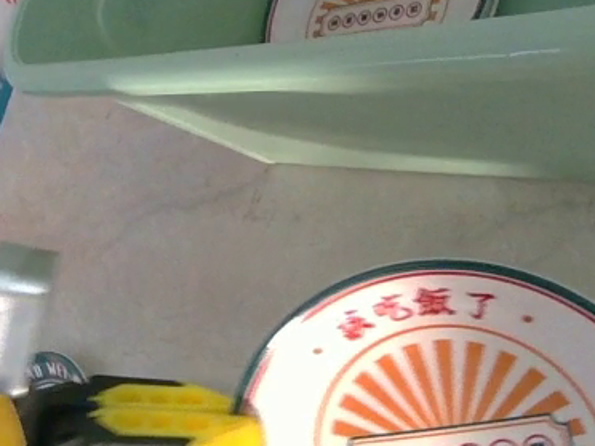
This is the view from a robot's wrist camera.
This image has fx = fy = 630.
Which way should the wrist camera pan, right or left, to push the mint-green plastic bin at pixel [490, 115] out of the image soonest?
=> Left
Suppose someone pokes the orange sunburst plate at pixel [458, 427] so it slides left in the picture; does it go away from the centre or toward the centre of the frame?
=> Toward the centre
